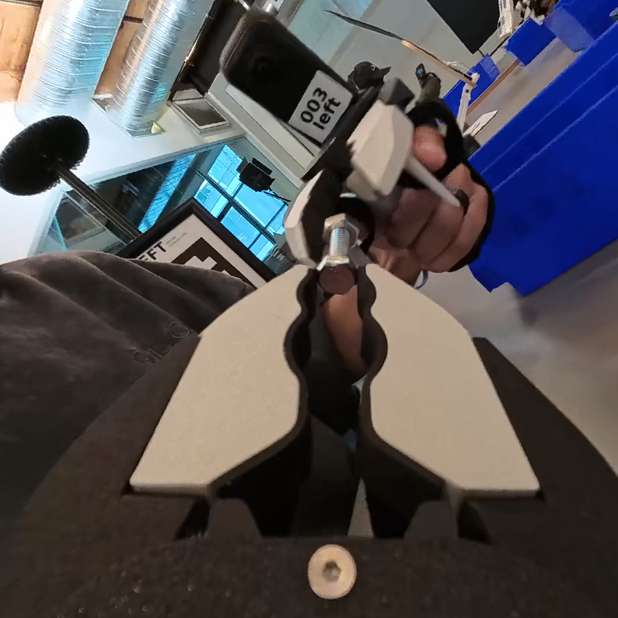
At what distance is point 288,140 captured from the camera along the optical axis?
16.225 feet

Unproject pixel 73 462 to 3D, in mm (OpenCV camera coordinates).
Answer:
(-39, 26, 70)

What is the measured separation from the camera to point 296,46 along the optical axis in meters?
0.233

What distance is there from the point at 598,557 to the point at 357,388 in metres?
0.439

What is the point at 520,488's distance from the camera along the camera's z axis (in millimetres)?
61

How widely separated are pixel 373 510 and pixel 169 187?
17.305 ft

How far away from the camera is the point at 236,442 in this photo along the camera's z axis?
7.1cm

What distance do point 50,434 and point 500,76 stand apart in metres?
2.069

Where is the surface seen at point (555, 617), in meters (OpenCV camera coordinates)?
(0.029, 0.036, 0.044)

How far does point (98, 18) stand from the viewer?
2591 millimetres

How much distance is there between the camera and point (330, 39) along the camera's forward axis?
14.653 feet

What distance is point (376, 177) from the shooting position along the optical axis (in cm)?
14.5

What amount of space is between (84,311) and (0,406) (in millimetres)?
117

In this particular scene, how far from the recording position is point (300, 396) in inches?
3.13

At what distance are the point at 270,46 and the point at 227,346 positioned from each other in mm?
214

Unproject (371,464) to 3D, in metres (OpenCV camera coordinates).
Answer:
(0.012, 0.028, 0.072)

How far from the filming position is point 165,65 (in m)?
3.366

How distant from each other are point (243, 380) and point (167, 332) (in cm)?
36.3
